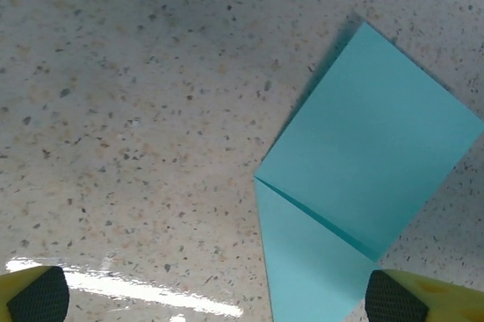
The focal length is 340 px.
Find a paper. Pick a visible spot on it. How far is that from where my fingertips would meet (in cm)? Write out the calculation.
Where the fingertips would meet: pixel (216, 283), depth ≈ 9.3 cm
Paper: pixel (379, 136), depth ≈ 20.5 cm
Forward = object depth - fingertip depth = 20.5 - 9.3 = 11.2 cm
Right of the fingertips ≈ 9.9 cm
Down from the fingertips ≈ -4.7 cm
Distance = √(forward² + right² + down²) = √(11.2² + 9.9² + (-4.7)²) = 15.7 cm
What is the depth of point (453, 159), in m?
0.23
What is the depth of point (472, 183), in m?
0.24
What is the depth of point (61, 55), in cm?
13.9
